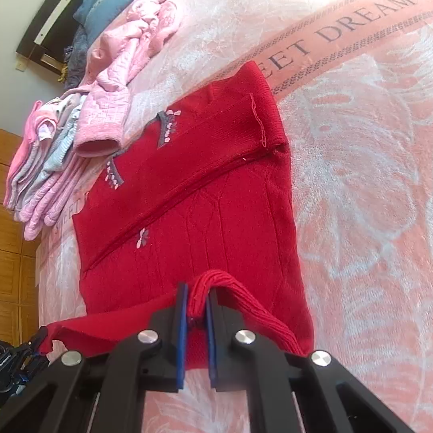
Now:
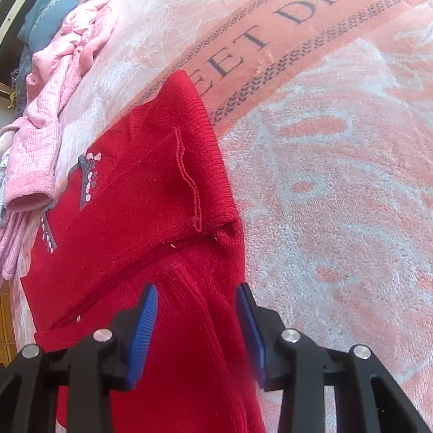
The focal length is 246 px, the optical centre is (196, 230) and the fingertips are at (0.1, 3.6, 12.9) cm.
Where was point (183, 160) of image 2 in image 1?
[255, 110]
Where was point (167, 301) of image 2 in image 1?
[235, 194]
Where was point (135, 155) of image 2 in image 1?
[217, 108]
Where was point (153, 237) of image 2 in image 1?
[231, 153]
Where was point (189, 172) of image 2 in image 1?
[259, 117]
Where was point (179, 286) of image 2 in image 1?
[246, 182]
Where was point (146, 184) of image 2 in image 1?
[227, 124]
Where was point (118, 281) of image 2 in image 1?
[194, 189]
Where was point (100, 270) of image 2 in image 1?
[180, 181]
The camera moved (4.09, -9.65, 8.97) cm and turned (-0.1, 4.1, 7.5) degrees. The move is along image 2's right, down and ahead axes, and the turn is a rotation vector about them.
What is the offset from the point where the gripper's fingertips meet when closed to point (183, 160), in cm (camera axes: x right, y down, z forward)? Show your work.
Match in image 1: (255, 110)
Lens distortion: too large to triangulate
Depth ≈ 17.5 cm
Right of the camera = (x − centre x) × depth / focal length = (183 − 196) × 17.5 / 246 = -0.9 cm
Down from the camera = (y − centre y) × depth / focal length = (160 − 230) × 17.5 / 246 = -5.0 cm
Offset = (right, down, depth) − fingertips = (-0.9, -5.0, 17.5) − (0.1, 3.6, 12.9) = (-1.0, -8.6, 4.6) cm
If I closed now, would that point be between the fingertips? no
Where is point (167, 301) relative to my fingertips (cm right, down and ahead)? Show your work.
Match in image 1: (235, 194)
Lens distortion: small
With the camera's turn undone = (235, 194) rotated by (0.1, -4.1, -7.5) degrees = (212, 190)
Disparity in y = 190 − 301 = -111 px
Pixels from centre = 190 − 230 = -40 px
Depth = (focal length × move down − pixels from centre × move ahead) / disparity = (246 × (-9.65) − (-40) × 8.97) / (-111) = (-2373.9 − (-358.8)) / (-111) = -2015.1 / (-111) = 18.2 cm
Right of the camera ≈ -2.2 cm
Down from the camera ≈ 5.4 cm
Offset = (right, down, depth) − fingertips = (-2.2, 5.4, 18.2) − (0.1, 3.6, 12.9) = (-2.3, 1.8, 5.3) cm
If I closed now, would that point be between the fingertips? no
